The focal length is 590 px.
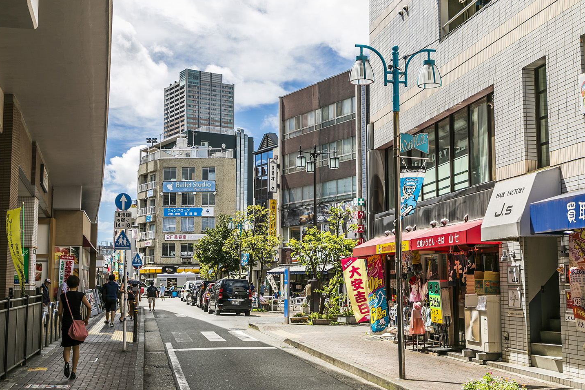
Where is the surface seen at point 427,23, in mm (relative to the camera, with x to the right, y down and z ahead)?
(3604, -4572, 15707)

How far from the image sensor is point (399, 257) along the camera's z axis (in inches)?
405

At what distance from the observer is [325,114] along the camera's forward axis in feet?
156

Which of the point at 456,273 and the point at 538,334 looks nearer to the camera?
the point at 538,334

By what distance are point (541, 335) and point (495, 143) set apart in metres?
3.93

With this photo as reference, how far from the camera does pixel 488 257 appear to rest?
12.8 metres

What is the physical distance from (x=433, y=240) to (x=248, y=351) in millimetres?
5429

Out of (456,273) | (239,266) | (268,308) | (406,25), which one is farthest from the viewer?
(239,266)

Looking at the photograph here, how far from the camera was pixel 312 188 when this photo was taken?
48326 mm

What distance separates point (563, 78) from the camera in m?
10.3

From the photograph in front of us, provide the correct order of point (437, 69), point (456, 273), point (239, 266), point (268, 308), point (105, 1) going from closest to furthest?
point (105, 1) → point (437, 69) → point (456, 273) → point (268, 308) → point (239, 266)

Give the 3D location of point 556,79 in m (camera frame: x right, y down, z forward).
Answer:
(4.67, -2.05, 10.47)

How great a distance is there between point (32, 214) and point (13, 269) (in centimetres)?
590

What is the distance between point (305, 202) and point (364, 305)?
1262 inches

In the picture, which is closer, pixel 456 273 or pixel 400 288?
pixel 400 288

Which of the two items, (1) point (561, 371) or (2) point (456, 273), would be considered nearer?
(1) point (561, 371)

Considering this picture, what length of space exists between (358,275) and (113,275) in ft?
30.3

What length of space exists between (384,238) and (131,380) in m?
8.61

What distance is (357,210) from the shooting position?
38009 millimetres

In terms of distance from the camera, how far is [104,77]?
1203cm

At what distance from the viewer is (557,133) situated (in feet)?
34.1

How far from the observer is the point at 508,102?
11.8 m

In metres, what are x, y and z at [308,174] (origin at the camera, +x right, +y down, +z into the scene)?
(1.31, -1.71, 48.94)
